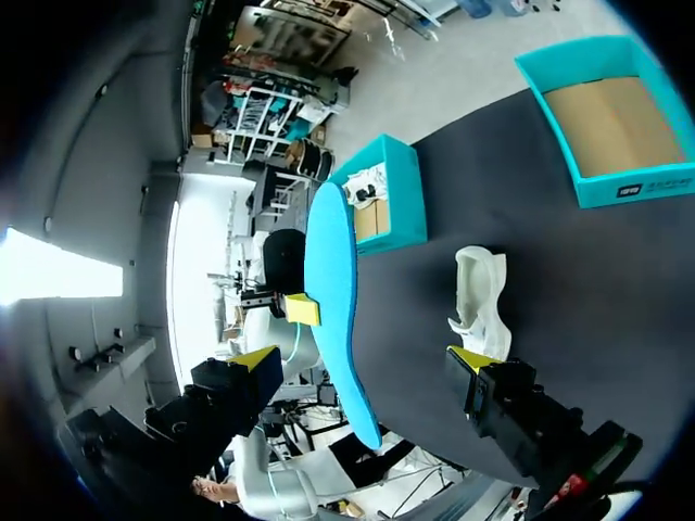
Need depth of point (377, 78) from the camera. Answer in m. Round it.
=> Approximately 2.10 metres.
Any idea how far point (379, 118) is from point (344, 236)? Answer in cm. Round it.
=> Approximately 248 centimetres.
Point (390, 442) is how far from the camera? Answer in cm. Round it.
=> Approximately 171 centimetres.
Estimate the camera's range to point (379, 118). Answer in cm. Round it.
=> Approximately 207 centimetres.
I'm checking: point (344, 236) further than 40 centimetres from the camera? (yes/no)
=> No.
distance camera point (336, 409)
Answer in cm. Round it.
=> Approximately 190 centimetres.
